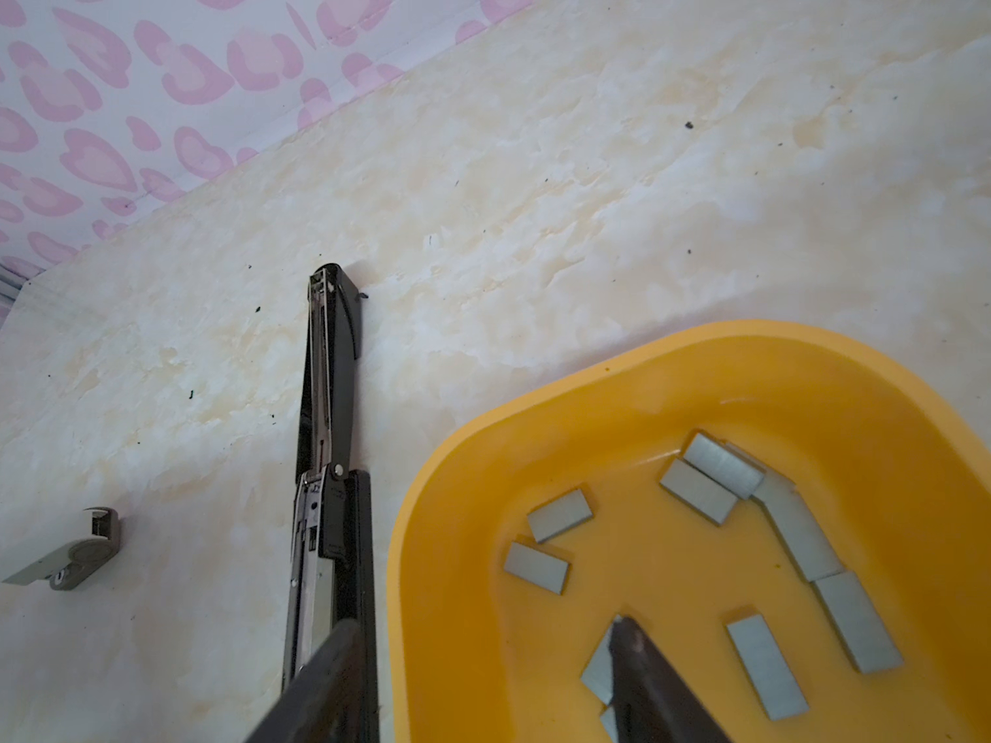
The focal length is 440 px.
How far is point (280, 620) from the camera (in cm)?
23.8
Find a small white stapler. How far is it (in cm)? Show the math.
Position in the image: (64, 553)
Edges: (47, 529), (77, 584)
Size in the image = sqrt((77 - 47)**2 + (584 - 529)**2) = 63 px
Actual size ~ 4.5 cm
Distance = focal length * actual size / size in the image = 440 * 4.5 / 63 = 31.4 cm
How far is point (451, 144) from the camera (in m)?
0.344
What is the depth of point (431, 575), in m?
0.161
